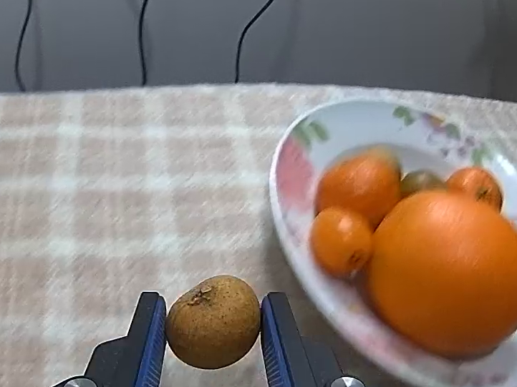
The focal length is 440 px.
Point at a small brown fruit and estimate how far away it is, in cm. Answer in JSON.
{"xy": [213, 322], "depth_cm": 11.3}
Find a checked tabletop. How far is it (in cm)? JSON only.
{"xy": [22, 175], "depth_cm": 21.0}
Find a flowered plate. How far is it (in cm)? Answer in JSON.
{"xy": [294, 154], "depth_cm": 21.0}
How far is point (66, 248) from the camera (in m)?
0.188
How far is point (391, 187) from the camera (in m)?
0.184
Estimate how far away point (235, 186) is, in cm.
23.0
